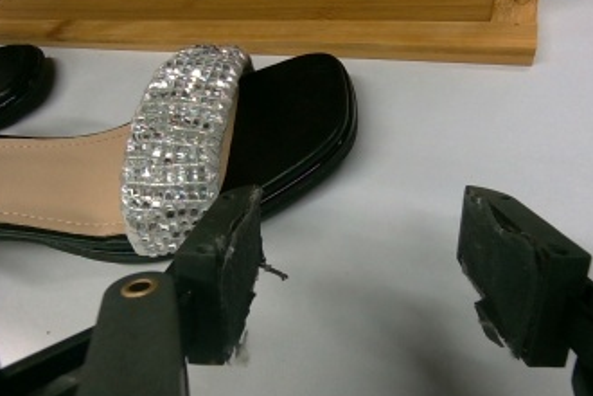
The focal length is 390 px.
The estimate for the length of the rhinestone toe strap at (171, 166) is 0.085 m.
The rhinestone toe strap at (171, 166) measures 0.029 m across.
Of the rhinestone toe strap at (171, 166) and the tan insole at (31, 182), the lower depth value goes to the rhinestone toe strap.
